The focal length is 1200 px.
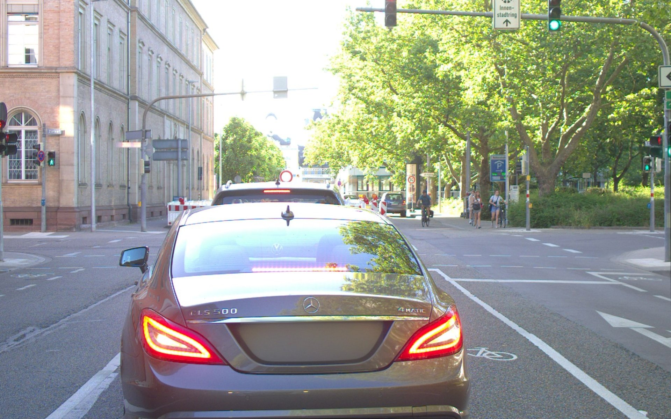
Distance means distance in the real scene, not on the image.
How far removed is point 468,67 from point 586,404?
48419 mm

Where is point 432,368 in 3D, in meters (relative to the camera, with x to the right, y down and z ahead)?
(0.48, 0.78, 5.75)

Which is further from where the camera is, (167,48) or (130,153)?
(167,48)

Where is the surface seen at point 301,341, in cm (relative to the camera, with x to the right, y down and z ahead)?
(-15, 64, 566)

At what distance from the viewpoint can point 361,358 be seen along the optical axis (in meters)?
5.74

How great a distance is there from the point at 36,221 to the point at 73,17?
7671 millimetres

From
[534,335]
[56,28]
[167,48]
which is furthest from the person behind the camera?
[167,48]

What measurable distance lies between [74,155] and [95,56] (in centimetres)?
471

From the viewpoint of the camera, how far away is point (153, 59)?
59.4m

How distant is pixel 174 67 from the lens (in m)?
66.5

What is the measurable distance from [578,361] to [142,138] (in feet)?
128

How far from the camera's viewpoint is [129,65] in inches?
2121

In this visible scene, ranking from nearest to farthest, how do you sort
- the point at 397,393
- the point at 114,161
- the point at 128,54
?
the point at 397,393
the point at 114,161
the point at 128,54

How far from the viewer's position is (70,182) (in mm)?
44339

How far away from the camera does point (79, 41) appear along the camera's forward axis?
44.2 metres

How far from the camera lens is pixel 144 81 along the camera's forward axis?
186 ft

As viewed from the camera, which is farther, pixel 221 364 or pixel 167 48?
pixel 167 48

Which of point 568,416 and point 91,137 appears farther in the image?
point 91,137

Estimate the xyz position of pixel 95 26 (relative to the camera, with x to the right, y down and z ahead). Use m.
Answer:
(-9.27, -6.94, 46.81)

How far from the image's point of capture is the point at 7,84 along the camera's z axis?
4431 cm

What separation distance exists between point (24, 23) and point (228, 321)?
40965 mm

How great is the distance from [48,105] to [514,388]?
122 feet

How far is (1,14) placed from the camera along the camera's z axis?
4430cm
